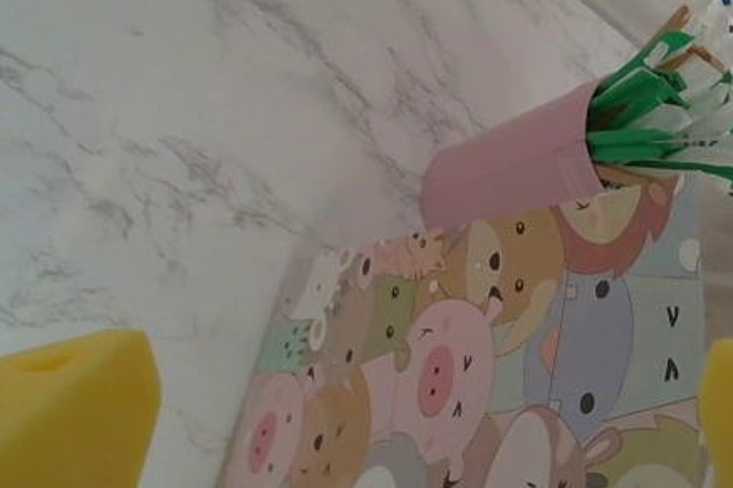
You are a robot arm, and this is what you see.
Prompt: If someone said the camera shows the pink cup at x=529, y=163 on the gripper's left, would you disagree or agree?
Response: disagree

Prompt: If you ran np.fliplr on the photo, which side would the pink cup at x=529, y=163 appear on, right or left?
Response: left

